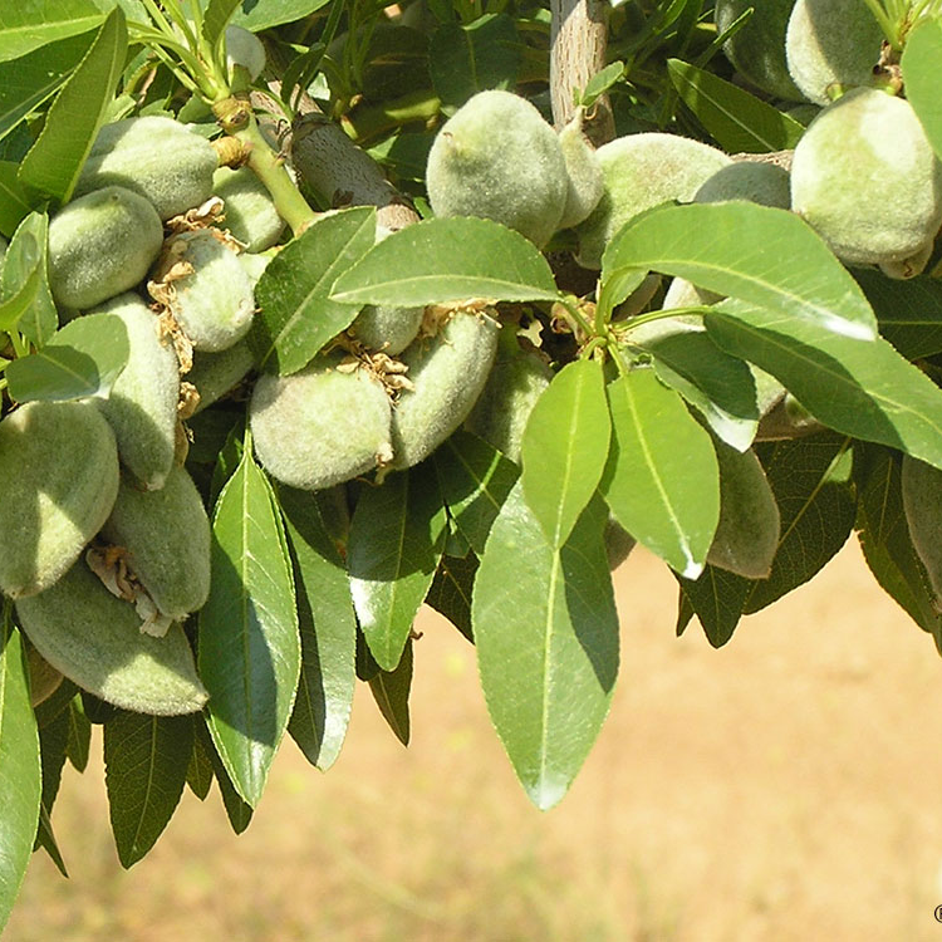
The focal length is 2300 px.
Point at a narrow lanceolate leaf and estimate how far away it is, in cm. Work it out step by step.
Position in the image: (248, 632)
Opposite edges: (248, 455), (248, 801)
Span in pixels = 801 - 455 = 346 px
Real span ~ 6.2 cm
Depth = focal length * real span / span in pixels = 2300 * 6.2 / 346 = 41.2 cm
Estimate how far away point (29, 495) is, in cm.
38.3
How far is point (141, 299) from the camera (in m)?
0.411
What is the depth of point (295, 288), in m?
0.407
